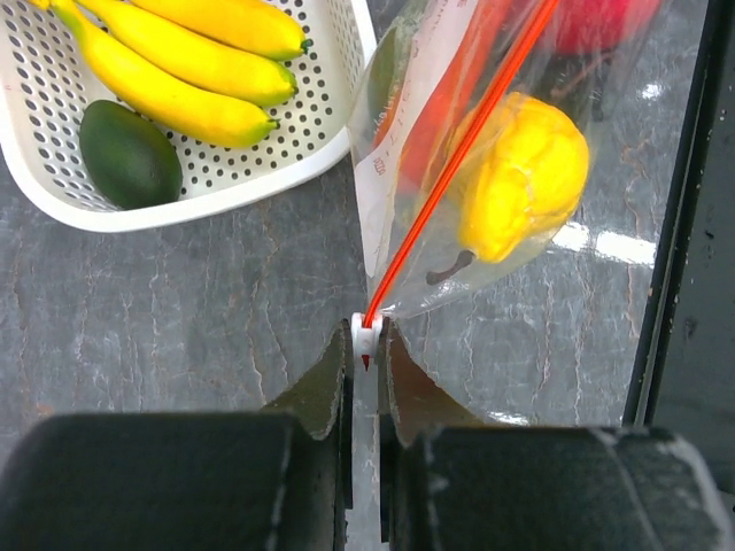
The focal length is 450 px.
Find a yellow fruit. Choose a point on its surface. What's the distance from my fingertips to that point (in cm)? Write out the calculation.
Where the fingertips would meet: pixel (369, 333), depth ≈ 14.9 cm
Yellow fruit: pixel (223, 69), depth ≈ 31.9 cm
Ahead = object depth − fingertip depth = 31.9 − 14.9 = 17.0 cm
Right of the fingertips ≈ -10.6 cm
Down from the fingertips ≈ -16.7 cm
Distance = √(ahead² + right² + down²) = √(17.0² + (-10.6)² + (-16.7)²) = 26.1 cm
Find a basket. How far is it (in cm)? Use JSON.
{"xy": [49, 85], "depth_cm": 31.7}
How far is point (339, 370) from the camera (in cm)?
10.7
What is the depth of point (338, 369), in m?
0.11
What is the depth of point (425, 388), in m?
0.09
